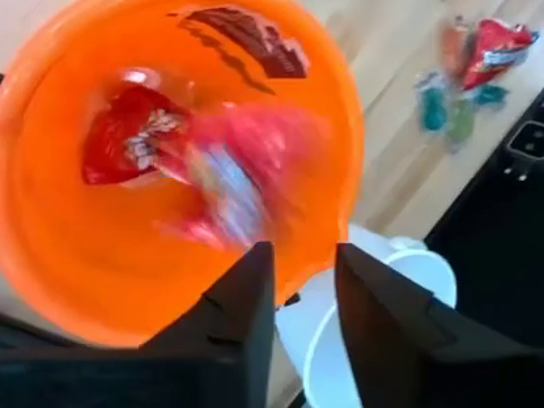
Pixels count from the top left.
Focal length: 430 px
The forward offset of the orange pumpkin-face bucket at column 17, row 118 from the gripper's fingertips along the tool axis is 4.4 cm.
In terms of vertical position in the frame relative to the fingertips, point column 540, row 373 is further down.
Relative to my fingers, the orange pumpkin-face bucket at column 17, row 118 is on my left.
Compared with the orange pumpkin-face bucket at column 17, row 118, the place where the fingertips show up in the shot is lower.
